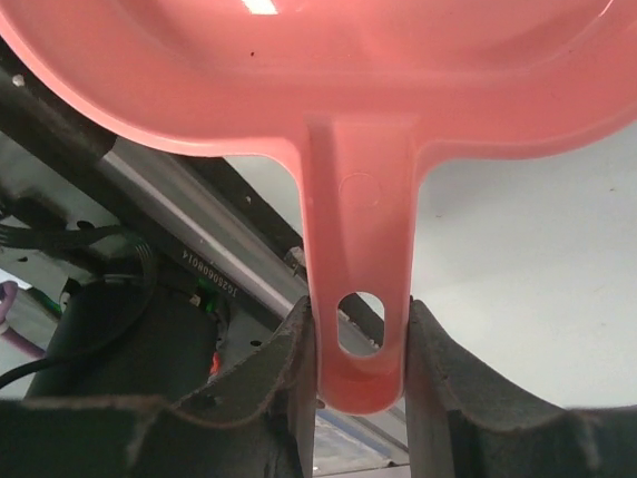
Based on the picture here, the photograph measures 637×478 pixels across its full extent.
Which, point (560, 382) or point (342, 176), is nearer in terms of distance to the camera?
point (342, 176)

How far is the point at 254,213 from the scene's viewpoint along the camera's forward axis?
0.20 m

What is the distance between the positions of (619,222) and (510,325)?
3.31 inches

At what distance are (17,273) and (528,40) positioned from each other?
0.718 feet

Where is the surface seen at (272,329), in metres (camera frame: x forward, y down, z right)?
(0.243, 0.045, -0.022)

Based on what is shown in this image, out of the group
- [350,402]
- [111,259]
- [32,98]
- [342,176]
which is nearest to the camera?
[342,176]

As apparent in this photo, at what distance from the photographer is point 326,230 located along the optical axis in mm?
117

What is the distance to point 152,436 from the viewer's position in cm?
3.5

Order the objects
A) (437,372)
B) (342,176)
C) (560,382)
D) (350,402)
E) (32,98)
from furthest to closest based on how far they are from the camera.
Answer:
(560,382), (32,98), (350,402), (342,176), (437,372)

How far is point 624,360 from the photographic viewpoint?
26.4 cm

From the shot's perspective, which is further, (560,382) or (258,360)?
(560,382)

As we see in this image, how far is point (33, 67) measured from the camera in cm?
9.6

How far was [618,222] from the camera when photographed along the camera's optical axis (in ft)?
0.58

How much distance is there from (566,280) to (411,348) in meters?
0.14

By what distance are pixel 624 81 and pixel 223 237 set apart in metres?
0.15

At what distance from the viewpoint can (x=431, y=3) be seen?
0.12 metres

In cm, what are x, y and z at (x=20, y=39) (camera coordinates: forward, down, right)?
(9.4, -3.6, -5.4)

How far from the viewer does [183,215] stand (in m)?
0.19

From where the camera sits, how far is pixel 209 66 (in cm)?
12.8

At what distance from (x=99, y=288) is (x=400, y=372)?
0.434 ft

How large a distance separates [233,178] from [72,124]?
5.3cm

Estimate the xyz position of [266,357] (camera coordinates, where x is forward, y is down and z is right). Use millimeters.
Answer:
(96, 23, -10)

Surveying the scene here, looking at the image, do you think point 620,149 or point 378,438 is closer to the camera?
point 620,149
